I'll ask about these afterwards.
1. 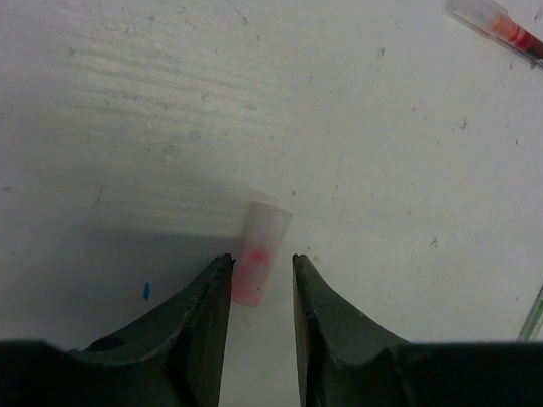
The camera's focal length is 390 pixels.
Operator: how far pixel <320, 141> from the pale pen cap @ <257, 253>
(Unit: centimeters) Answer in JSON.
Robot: {"value_cm": 5}
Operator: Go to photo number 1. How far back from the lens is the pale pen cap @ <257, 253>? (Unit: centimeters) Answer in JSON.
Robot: {"value_cm": 16}
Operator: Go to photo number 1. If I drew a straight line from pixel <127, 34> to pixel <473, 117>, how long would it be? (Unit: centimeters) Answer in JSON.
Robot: {"value_cm": 18}
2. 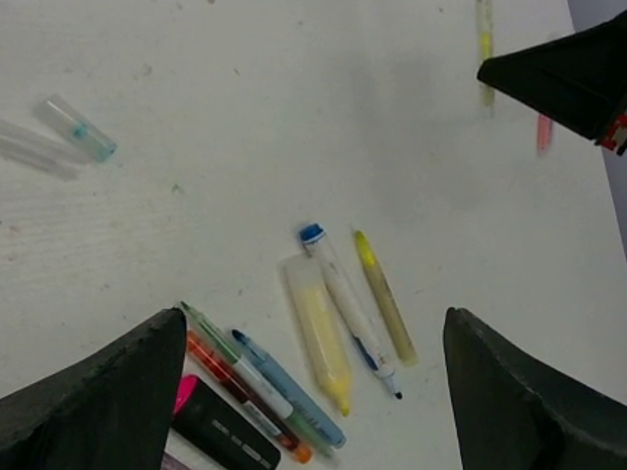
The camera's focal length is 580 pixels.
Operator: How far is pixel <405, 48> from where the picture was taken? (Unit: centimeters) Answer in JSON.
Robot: {"value_cm": 47}
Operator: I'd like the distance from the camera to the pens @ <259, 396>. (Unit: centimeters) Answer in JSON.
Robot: {"value_cm": 33}
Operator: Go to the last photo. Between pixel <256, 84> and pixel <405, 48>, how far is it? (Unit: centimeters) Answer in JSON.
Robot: {"value_cm": 16}
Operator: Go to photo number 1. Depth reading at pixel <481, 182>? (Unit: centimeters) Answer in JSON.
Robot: {"value_cm": 23}
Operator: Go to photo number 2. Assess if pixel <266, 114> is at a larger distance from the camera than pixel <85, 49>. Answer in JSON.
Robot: {"value": true}
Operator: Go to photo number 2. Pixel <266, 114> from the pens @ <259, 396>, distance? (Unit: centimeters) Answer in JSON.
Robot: {"value_cm": 17}
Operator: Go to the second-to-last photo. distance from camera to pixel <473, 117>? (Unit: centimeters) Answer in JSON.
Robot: {"value_cm": 21}
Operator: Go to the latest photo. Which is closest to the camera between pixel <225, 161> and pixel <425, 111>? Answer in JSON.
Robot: {"value": "pixel <225, 161>"}
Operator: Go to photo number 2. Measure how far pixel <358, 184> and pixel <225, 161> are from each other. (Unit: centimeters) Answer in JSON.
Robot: {"value_cm": 11}
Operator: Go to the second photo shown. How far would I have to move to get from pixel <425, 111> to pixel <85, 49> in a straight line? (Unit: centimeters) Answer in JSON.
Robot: {"value_cm": 27}
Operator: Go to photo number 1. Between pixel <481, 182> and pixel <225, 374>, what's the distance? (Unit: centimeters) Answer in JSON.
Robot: {"value_cm": 18}
